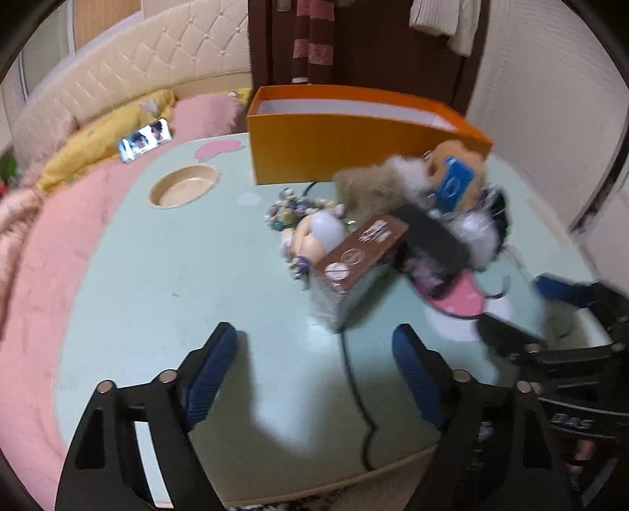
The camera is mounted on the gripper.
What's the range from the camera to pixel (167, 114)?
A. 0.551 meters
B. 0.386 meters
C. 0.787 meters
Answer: A.
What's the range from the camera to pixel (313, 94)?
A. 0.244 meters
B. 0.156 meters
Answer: A.
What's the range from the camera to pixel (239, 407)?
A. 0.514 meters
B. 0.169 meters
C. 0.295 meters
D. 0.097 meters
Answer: D.
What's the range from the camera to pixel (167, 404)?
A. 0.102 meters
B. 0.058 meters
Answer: B.
